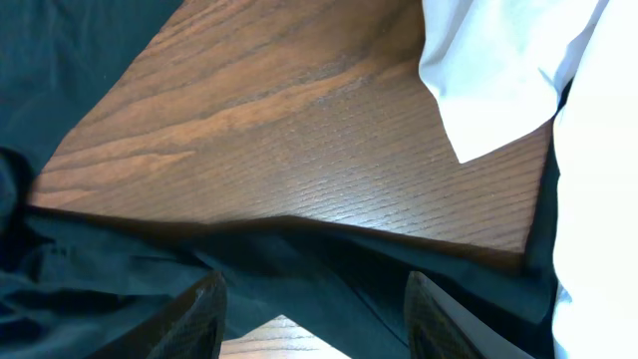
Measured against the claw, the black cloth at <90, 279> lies left.
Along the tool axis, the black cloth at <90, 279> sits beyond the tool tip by 13.8 centimeters.
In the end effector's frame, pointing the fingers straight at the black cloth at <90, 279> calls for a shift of 19.2 centimeters to the left and 12.0 centimeters down.
